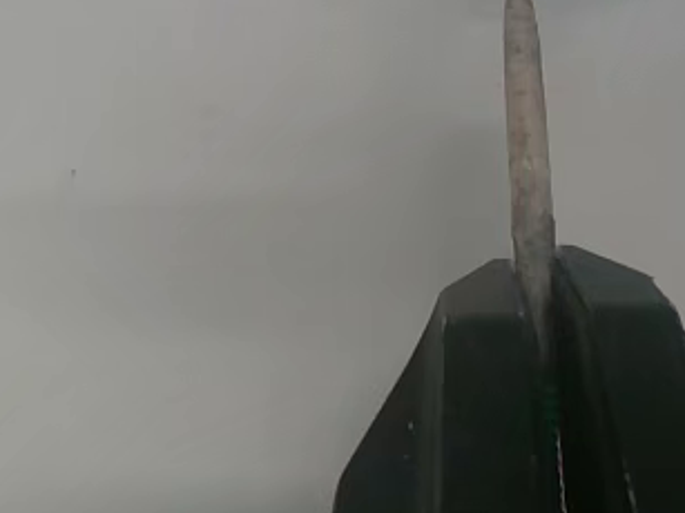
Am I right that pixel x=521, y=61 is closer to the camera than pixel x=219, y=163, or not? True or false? True
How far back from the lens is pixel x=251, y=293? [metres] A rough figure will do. 0.14 m
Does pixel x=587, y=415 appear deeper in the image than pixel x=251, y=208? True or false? False
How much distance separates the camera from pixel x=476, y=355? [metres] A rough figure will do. 0.07 m
